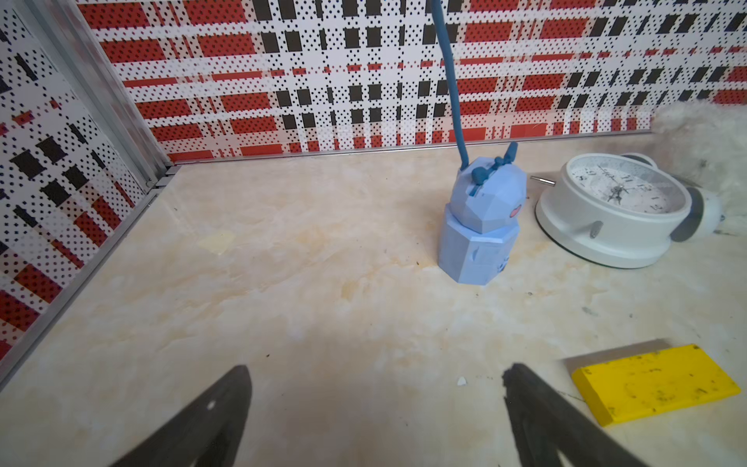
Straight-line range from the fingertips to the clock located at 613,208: 24.6 centimeters.
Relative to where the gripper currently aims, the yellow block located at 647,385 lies 16.8 centimeters right and 6.5 centimeters down.
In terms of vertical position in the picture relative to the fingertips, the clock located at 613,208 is further up.
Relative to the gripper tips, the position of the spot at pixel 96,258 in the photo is higher.
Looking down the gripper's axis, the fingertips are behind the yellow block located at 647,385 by 4.2 centimeters.
